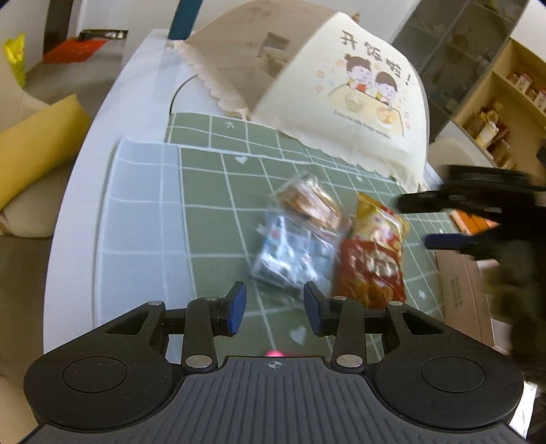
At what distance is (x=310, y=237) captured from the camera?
228mm

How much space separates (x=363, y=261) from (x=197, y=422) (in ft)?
0.708

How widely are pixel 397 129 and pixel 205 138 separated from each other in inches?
13.48

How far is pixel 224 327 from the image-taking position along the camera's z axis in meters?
0.088

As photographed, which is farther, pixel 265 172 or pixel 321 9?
pixel 321 9

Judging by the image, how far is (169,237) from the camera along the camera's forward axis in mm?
188

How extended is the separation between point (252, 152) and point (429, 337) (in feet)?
0.922

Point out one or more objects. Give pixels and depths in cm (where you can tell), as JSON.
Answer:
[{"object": "cream mesh food cover", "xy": [341, 85]}, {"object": "clear bluish packet", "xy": [290, 252]}, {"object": "red-and-yellow packet", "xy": [372, 252], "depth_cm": 23.7}]

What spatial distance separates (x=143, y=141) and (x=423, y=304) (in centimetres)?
37.9

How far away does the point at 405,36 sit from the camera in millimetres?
1348

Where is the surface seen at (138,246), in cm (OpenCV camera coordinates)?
(-10.1, 1.5, 17.1)

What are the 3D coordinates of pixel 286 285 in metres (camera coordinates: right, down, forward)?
(0.009, 0.047, 0.196)

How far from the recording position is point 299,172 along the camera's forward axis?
318 millimetres

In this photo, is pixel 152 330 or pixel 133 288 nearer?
pixel 152 330

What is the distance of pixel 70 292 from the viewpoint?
12.6cm

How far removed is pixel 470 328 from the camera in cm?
21.7

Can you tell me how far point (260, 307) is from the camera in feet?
0.608

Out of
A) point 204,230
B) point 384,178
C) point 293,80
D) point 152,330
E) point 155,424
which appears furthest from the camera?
point 384,178
